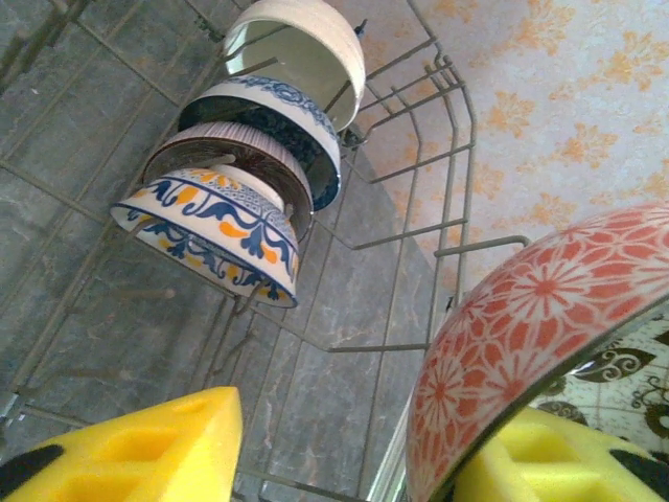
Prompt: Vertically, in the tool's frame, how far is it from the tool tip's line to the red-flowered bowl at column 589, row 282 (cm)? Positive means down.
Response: -4

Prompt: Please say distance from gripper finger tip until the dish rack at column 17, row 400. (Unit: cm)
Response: 22

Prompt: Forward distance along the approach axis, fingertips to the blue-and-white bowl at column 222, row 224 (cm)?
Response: 12

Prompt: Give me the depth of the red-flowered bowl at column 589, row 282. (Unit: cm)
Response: 6

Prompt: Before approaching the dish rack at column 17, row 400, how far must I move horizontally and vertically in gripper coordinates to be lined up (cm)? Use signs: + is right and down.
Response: (-17, 10)

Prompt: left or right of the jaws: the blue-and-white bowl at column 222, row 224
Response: left

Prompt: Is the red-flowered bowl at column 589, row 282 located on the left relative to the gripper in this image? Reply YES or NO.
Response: NO

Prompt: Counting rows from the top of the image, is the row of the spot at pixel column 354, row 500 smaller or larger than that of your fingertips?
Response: larger

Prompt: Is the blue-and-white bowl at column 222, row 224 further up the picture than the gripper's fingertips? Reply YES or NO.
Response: YES

